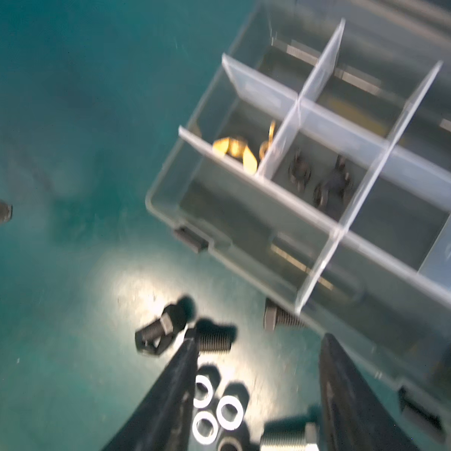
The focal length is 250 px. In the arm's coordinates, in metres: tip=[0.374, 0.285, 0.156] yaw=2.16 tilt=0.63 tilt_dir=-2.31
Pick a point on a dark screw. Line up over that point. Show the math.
Dark screw: pixel (277, 317)
Going straight down, the gripper lands at: (278, 307)
Gap right in the picture ≈ -0.001 m
Gap up in the picture ≈ -0.007 m
Picture right, in the arm's axes = (cos(yaw), sin(yaw)) = (cos(2.16), sin(2.16)) = (-0.556, 0.831)
Picture up, in the arm's axes = (-sin(yaw), cos(yaw)) = (-0.831, -0.556)
Move = gap right * picture right + gap up * picture up = -0.001 * (-0.556, 0.831) + (-0.007) * (-0.831, -0.556) = (0.006, 0.003) m
New position = tip + move = (0.374, 0.285) + (0.006, 0.003) = (0.380, 0.288) m
Distance to move = sqrt(0.006^2 + 0.003^2) = 0.007 m
Lined up to begin with (within 0.02 m)? 0.007 < 0.02, so yes
